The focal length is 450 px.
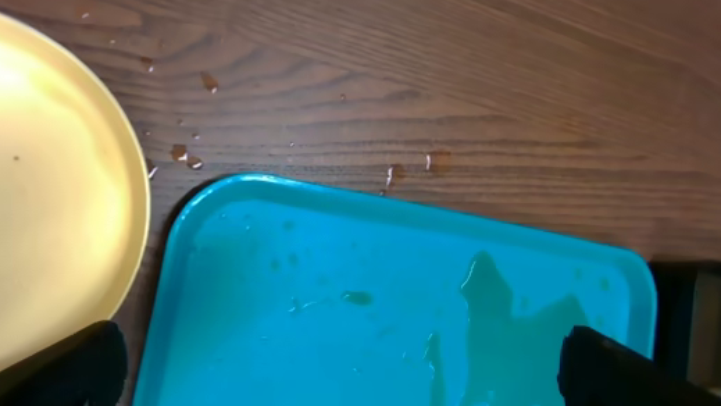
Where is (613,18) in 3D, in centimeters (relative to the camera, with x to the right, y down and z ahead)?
(23.2, -17.0, 41.5)

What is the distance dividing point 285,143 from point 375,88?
3.03 inches

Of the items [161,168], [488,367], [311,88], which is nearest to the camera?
[161,168]

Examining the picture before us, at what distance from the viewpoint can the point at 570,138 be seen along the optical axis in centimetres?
39.2

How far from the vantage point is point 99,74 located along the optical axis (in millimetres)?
240

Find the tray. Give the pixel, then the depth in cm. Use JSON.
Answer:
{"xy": [382, 310], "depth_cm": 31.1}

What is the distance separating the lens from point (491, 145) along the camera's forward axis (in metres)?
0.356

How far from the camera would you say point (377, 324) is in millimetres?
310

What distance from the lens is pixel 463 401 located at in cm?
34.1

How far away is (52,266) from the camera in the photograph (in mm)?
224

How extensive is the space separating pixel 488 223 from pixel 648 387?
268mm

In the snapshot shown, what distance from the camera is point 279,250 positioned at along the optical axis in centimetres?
28.0

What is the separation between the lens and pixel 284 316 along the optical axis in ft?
0.926

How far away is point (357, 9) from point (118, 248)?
214mm

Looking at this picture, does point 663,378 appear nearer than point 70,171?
Yes

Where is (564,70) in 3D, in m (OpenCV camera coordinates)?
(0.175, -0.114, 0.389)

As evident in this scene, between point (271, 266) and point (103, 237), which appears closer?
point (103, 237)

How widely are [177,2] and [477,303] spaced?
0.289 meters
